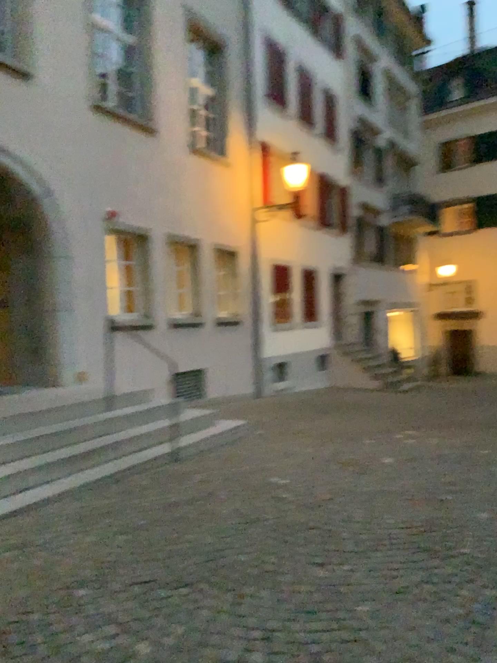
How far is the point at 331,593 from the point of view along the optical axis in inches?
116

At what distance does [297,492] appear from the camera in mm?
4719

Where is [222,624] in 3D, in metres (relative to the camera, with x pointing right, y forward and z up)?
(-0.12, 2.62, -1.42)

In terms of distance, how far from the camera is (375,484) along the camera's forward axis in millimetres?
4941

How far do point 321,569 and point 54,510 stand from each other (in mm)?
2018

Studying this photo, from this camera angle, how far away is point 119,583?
9.82ft

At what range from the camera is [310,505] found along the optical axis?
14.4 feet

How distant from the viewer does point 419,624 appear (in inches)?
105

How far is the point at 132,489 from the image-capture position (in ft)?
15.1

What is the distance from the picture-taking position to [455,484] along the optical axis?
16.1ft

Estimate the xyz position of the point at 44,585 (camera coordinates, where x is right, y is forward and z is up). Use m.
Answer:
(-1.08, 2.93, -1.38)

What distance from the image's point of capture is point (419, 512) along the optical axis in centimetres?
423

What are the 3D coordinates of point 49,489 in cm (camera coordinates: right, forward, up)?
(-157, 439, -131)

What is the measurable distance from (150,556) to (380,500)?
2051 millimetres
